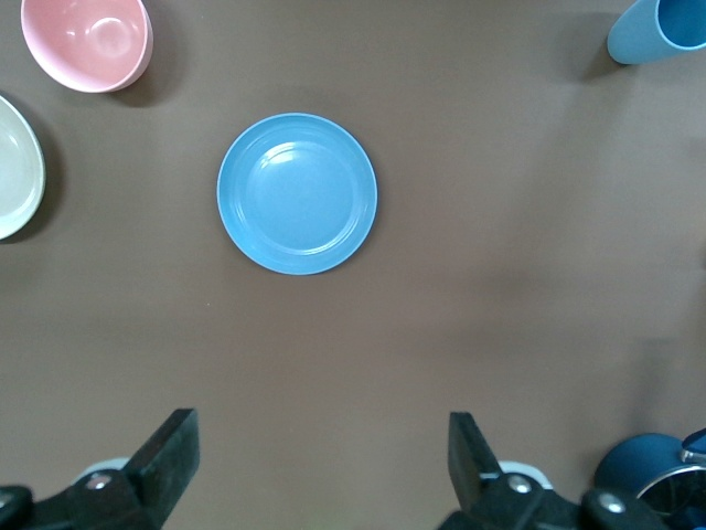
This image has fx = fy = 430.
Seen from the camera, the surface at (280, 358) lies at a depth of 59.7 cm.
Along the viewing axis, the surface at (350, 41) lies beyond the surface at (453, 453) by 37.6 cm.
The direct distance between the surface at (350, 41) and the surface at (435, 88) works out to 11.9 cm.
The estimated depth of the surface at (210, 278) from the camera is 57.6 cm.
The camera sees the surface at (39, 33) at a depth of 47.3 cm.
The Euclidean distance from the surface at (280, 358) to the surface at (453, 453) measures 48.1 cm.
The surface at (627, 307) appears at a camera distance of 58.1 cm.
